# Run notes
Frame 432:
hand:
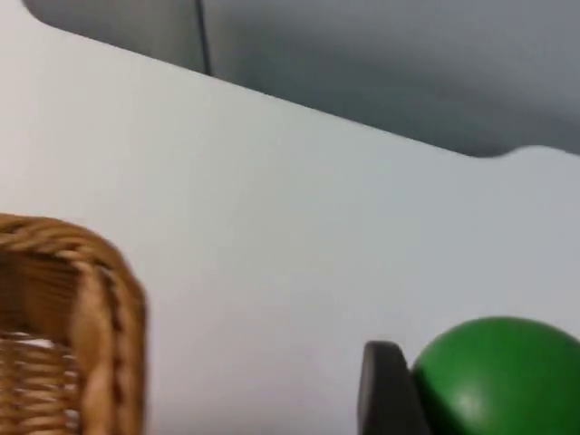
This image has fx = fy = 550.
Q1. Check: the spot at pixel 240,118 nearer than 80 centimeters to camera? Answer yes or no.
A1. yes

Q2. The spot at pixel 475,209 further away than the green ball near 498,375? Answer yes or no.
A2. yes

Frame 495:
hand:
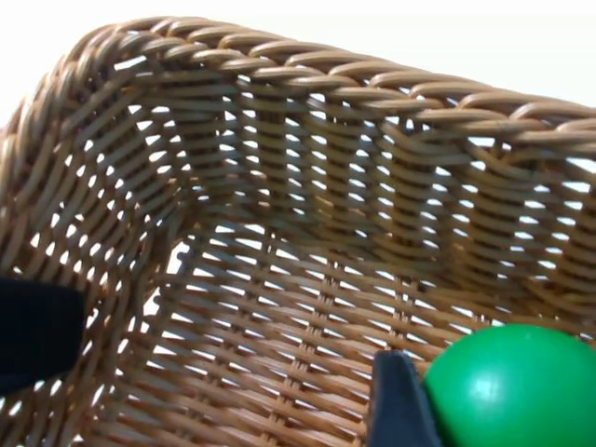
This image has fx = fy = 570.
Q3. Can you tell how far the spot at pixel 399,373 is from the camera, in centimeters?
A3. I'd estimate 11 centimeters.

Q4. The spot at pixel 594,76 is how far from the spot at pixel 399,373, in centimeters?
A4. approx 30 centimeters

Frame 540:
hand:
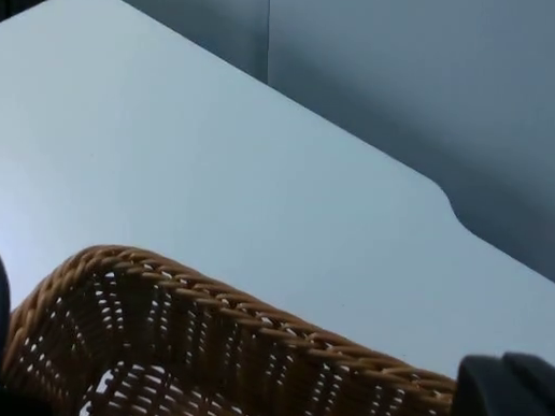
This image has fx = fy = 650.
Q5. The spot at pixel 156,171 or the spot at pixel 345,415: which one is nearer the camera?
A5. Looks like the spot at pixel 345,415.

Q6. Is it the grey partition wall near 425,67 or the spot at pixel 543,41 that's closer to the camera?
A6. the spot at pixel 543,41

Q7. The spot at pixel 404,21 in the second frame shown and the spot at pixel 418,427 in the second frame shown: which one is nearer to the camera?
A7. It looks like the spot at pixel 418,427 in the second frame shown is nearer.

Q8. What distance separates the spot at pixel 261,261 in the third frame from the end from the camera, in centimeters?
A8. Its depth is about 35 centimeters.

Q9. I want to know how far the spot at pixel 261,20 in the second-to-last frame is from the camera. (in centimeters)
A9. Roughly 39 centimeters from the viewpoint.

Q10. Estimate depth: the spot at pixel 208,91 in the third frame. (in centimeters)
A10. Depth: 64 centimeters.

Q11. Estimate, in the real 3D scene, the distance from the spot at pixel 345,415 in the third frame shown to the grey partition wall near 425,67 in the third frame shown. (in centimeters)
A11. I'd say 32 centimeters.

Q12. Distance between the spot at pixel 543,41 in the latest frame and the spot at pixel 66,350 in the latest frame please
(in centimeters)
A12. Best guess: 38 centimeters.

